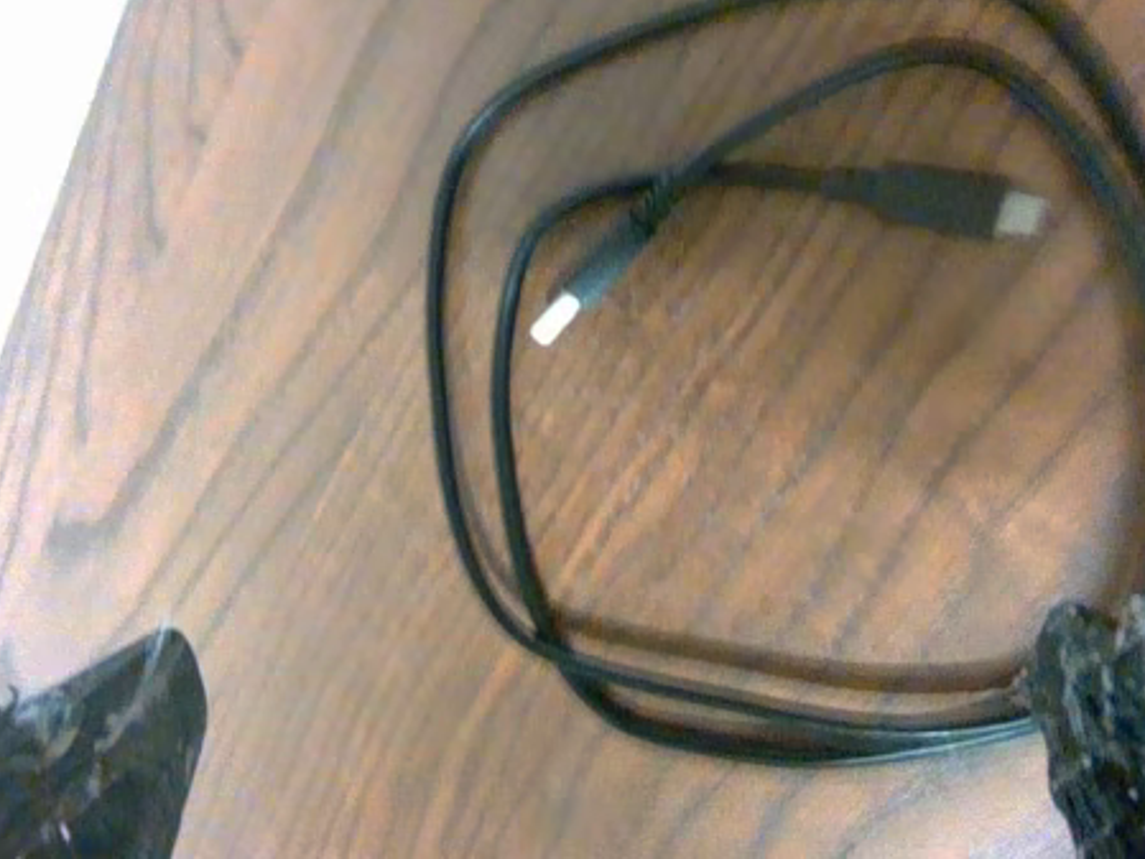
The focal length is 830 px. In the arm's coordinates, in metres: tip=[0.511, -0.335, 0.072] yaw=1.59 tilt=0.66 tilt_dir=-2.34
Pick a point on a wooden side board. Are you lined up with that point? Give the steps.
Wooden side board: pixel (837, 426)
Where the gripper would land, going straight down: (779, 586)
Error right in the image ≈ 0.012 m
Error up in the image ≈ 0.031 m
Image right, in the arm's axes = (cos(yaw), sin(yaw)) = (cos(1.59), sin(1.59)) = (-0.019, 1.000)
Image up, in the arm's axes = (-sin(yaw), cos(yaw)) = (-1.000, -0.019)
Move = error right * image right + error up * image up = 0.012 * (-0.019, 1.000) + 0.031 * (-1.000, -0.019) = (-0.031, 0.011) m
Target = tip + move = (0.511, -0.335) + (-0.031, 0.011) = (0.480, -0.324) m
Length of the move = sqrt((-0.031)^2 + 0.011^2) = 0.033 m
Lined up (within 0.02 m)? 0.033 >= 0.02, so no
